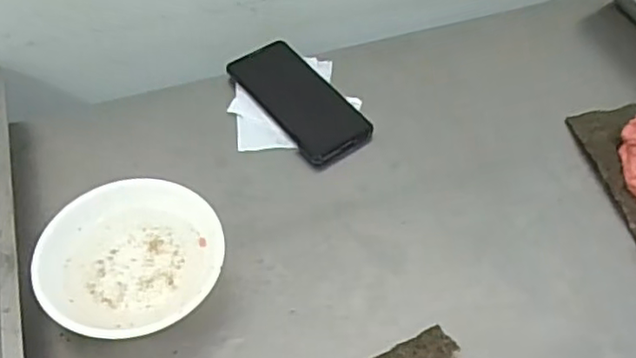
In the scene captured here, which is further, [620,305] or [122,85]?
[122,85]

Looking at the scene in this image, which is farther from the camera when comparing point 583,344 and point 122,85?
point 122,85

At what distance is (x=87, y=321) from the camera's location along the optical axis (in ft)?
1.603

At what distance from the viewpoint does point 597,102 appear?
2.248ft

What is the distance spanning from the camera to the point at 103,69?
69.7 cm

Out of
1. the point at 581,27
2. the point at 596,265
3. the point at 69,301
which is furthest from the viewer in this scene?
the point at 581,27

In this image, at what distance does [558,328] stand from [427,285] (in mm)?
110

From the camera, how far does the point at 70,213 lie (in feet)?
1.749

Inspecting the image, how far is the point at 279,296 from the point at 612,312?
0.279 meters

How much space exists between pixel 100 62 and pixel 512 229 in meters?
0.458

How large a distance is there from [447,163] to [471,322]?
0.547 ft

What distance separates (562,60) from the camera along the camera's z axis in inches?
28.87

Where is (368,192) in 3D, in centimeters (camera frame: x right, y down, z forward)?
(4.8, 1.3, 61.0)

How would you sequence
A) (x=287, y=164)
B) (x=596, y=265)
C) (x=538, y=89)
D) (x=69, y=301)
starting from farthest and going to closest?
(x=538, y=89) > (x=287, y=164) > (x=596, y=265) > (x=69, y=301)

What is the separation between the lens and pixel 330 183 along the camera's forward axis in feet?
2.026

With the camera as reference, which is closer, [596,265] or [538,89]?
[596,265]

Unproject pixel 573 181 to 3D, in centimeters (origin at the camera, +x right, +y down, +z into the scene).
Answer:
(24.6, 0.2, 62.1)

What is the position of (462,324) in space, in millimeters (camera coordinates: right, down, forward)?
(118, 119, 525)

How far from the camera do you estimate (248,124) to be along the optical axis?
2.156 feet

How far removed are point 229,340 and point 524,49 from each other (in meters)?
0.468

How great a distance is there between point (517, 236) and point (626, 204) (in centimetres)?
11.3

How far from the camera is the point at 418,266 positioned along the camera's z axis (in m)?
0.559

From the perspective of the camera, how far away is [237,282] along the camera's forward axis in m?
0.545
